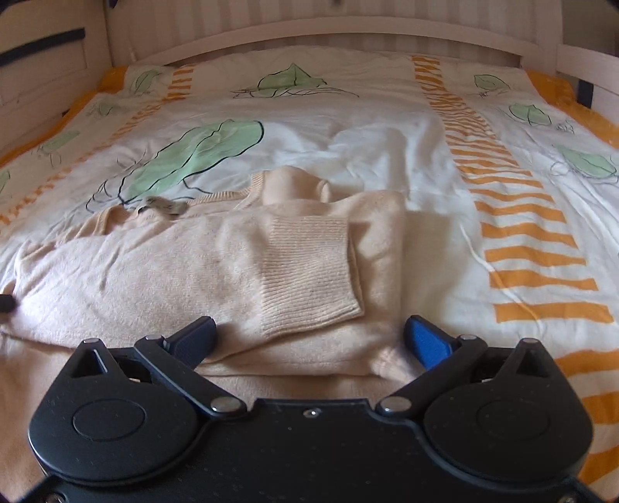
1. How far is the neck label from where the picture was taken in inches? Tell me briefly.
The camera is 9 inches from the neck label.
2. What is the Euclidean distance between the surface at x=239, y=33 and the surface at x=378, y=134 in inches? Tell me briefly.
About 35 inches, straight-line.
